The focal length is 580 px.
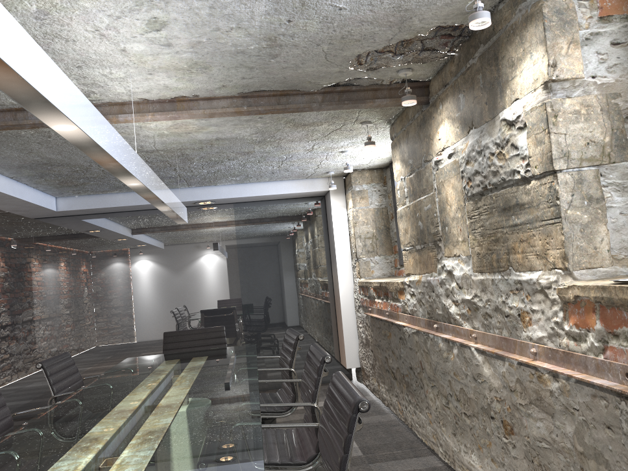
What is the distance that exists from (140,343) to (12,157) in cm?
268

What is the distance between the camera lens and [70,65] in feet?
8.02

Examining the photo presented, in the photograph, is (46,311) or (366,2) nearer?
(366,2)

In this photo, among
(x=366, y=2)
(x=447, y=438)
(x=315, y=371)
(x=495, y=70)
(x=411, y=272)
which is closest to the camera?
(x=366, y=2)

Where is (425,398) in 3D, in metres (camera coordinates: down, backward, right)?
(1.04, -3.64, 0.71)

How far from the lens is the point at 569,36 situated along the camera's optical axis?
193 cm

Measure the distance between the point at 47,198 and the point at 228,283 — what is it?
6.36 ft

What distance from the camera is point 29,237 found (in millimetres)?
5943

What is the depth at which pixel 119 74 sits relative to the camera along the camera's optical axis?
8.52 ft

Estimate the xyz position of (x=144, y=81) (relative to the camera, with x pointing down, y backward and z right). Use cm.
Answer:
(-72, -271, -80)

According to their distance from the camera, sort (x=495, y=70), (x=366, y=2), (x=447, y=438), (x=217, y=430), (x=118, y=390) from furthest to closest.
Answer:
1. (x=447, y=438)
2. (x=118, y=390)
3. (x=495, y=70)
4. (x=366, y=2)
5. (x=217, y=430)

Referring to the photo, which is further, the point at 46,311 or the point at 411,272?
the point at 46,311

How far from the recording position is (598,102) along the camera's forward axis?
193 cm

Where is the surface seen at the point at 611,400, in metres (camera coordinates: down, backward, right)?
(0.49, -1.70, 0.88)

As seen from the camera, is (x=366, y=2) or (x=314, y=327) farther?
(x=314, y=327)

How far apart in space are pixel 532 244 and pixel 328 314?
166 inches

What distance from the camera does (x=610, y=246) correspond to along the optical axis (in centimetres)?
192

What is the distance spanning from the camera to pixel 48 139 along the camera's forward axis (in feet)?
11.6

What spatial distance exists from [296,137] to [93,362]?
11.3 ft

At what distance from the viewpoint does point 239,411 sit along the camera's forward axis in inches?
81.5

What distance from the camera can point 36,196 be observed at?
5094 mm

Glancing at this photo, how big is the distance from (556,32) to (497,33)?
36cm

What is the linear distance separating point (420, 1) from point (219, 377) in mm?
1927
